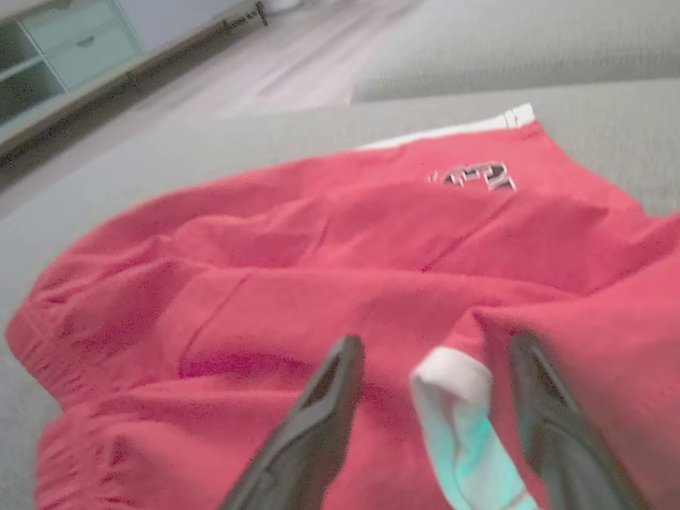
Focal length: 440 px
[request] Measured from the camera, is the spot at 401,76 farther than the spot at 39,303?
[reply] Yes
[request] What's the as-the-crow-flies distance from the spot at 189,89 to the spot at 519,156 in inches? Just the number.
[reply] 93.6
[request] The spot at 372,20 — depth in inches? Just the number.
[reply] 97.6
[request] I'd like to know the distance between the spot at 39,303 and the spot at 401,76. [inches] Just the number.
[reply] 19.4
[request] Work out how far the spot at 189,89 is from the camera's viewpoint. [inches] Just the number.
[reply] 92.6
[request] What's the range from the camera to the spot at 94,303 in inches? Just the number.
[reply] 7.6
